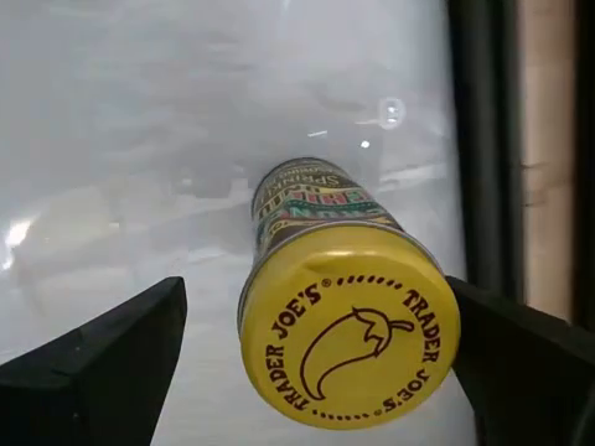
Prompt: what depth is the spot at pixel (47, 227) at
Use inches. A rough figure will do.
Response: 7 in

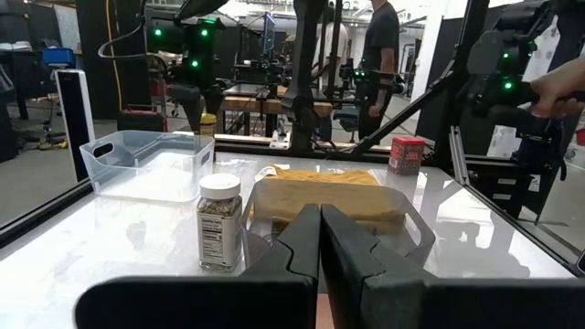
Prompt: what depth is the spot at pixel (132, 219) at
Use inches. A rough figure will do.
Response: 17 in

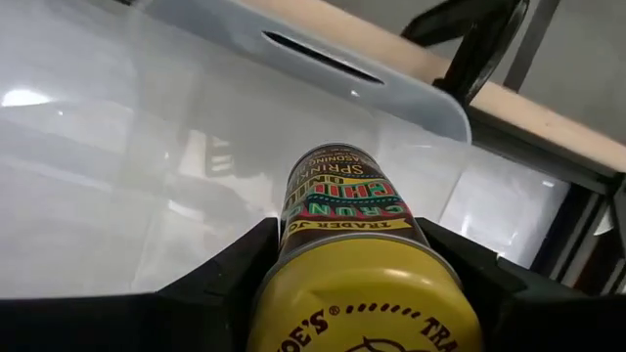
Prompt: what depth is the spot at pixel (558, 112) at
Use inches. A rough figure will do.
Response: 9 in

